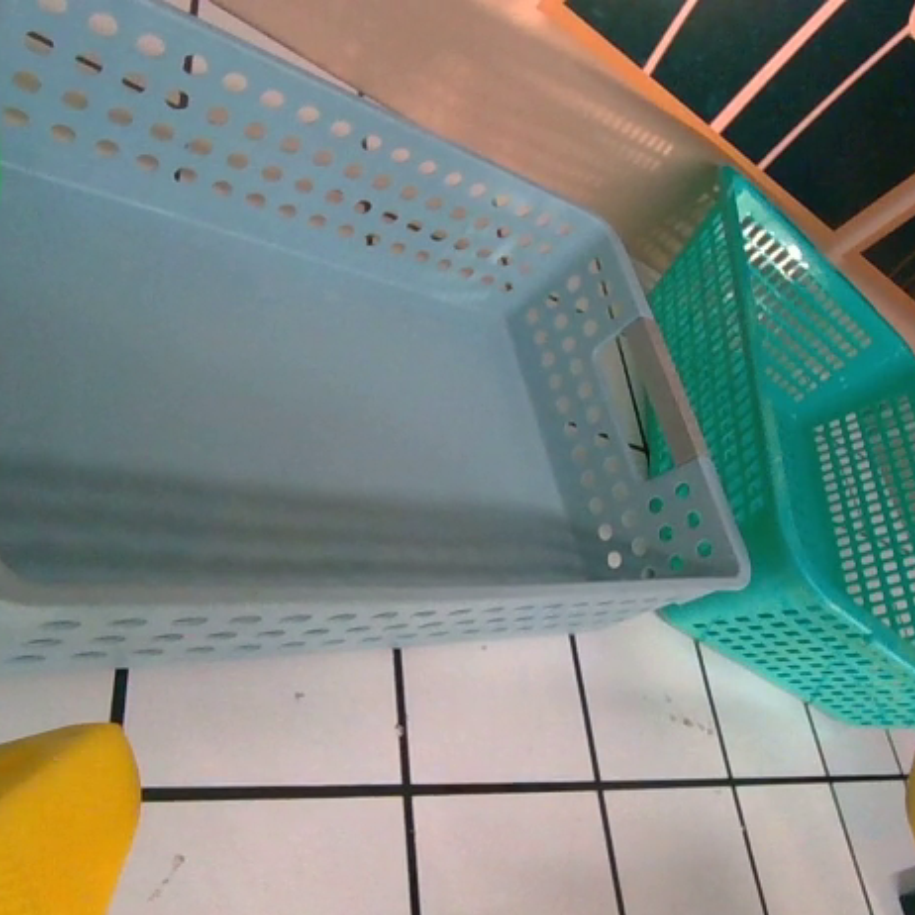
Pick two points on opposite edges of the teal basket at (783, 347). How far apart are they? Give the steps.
Physical size ≈ 33.6 cm
Opposite edges: (700, 229), (878, 725)
Size in pixels = √((878 − 700)² + (725 − 229)²) = 527 px
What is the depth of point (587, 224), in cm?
40.5
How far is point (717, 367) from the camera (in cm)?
44.8
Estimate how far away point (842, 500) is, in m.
0.606
